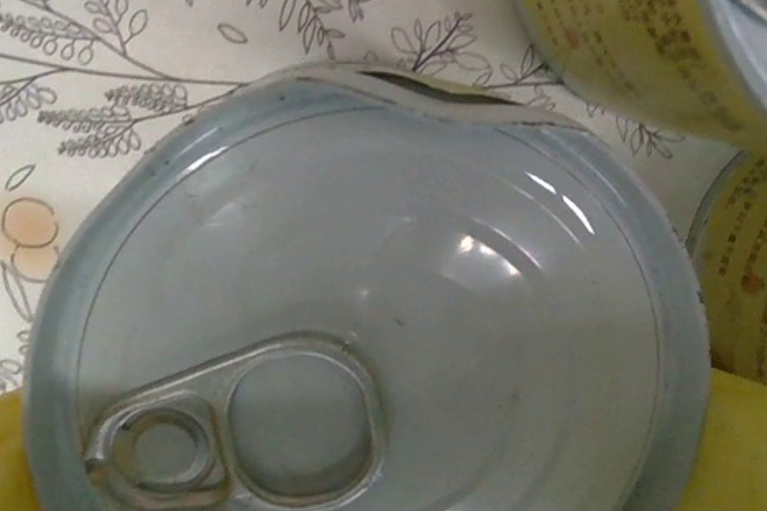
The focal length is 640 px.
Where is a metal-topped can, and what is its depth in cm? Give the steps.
Position in the image: (378, 314)
Endpoints: (38, 311), (702, 311)
Size in the image = 702 − 38 = 664 px
Actual size ≈ 7.5 cm
Distance = focal length × actual size / size in the image = 640 × 7.5 / 664 = 7.2 cm
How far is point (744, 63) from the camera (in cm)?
6.9
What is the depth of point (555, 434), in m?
0.074
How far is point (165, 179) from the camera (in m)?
0.070
